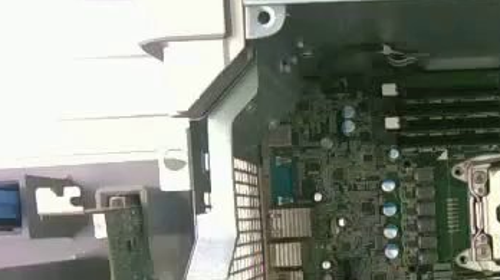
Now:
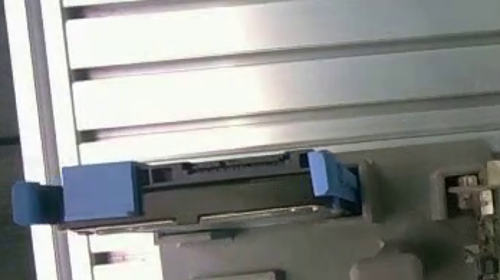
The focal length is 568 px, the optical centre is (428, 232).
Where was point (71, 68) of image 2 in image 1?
out of view
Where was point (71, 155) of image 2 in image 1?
out of view
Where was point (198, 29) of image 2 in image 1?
out of view
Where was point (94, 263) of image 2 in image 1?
out of view
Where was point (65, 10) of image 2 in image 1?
out of view
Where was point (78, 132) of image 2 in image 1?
out of view
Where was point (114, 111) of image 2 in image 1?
out of view
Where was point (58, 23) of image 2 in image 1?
out of view
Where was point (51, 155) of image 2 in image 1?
out of view
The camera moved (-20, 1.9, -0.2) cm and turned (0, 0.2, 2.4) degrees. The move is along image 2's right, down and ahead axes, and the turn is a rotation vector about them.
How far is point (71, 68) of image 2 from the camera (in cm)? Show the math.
In image 1: out of view, so can't triangulate
Depth ≈ 36.6 cm
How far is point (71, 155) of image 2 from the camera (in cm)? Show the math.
In image 1: out of view, so can't triangulate
Depth ≈ 36.5 cm
